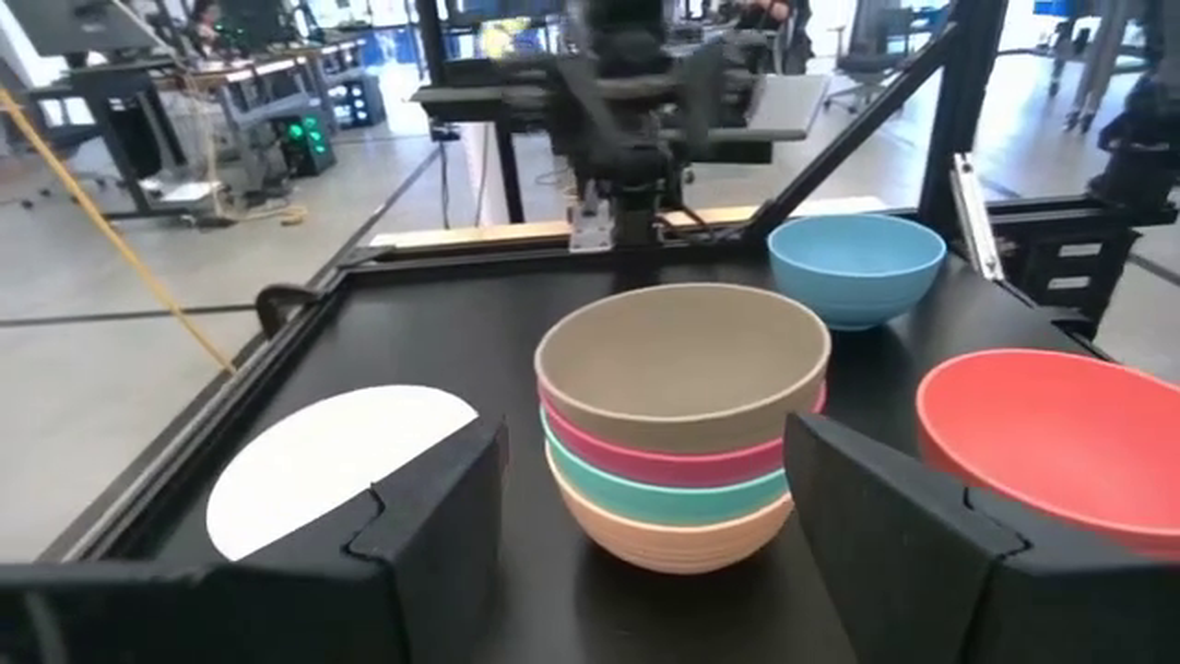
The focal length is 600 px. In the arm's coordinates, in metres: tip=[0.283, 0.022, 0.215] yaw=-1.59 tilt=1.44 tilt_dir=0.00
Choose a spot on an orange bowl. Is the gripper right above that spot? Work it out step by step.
Orange bowl: pixel (673, 537)
Spot straight below the gripper: below the picture
Offset right in the picture ≈ 0.012 m
Offset up in the picture ≈ 0.111 m
Picture right, in the arm's axes = (cos(yaw), sin(yaw)) = (cos(-1.59), sin(-1.59)) = (-0.019, -1.000)
Picture up, in the arm's axes = (-sin(yaw), cos(yaw)) = (1.000, -0.019)
Move = offset right · picture right + offset up · picture up = 0.012 · (-0.019, -1.000) + 0.111 · (1.000, -0.019) = (0.111, -0.014) m
Target = tip + move = (0.283, 0.022) + (0.111, -0.014) = (0.394, 0.008) m
Length of the move = √(0.111² + (-0.014)²) = 0.112 m
Lined up (within 0.02 m)? 0.112 ≥ 0.02, so no
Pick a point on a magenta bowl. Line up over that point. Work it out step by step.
Magenta bowl: pixel (675, 469)
Spot straight below the gripper: below the picture
Offset right in the picture ≈ 0.014 m
Offset up in the picture ≈ 0.112 m
Picture right, in the arm's axes = (cos(yaw), sin(yaw)) = (cos(-1.59), sin(-1.59)) = (-0.019, -1.000)
Picture up, in the arm's axes = (-sin(yaw), cos(yaw)) = (1.000, -0.019)
Move = offset right · picture right + offset up · picture up = 0.014 · (-0.019, -1.000) + 0.112 · (1.000, -0.019) = (0.112, -0.016) m
Target = tip + move = (0.283, 0.022) + (0.112, -0.016) = (0.395, 0.006) m
Length of the move = √(0.112² + (-0.016)²) = 0.113 m
Lined up already (within 0.02 m)? 0.113 ≥ 0.02, so no
